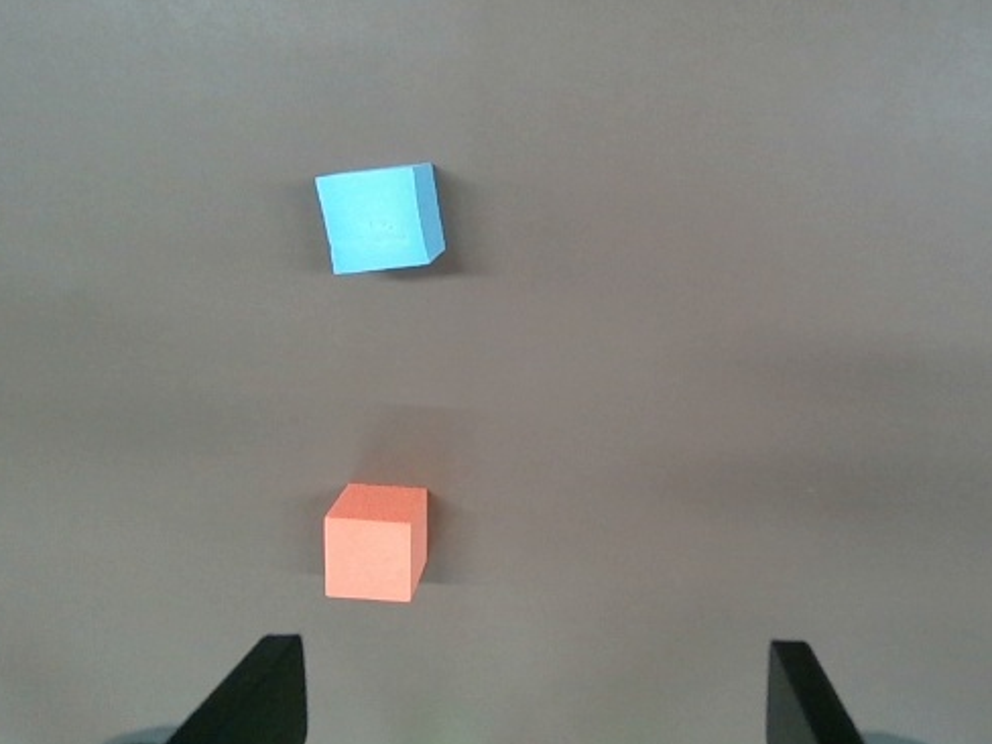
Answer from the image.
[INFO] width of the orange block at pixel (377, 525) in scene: 6.9 cm
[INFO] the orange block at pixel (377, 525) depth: 54.2 cm
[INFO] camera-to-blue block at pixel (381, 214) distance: 47.8 cm
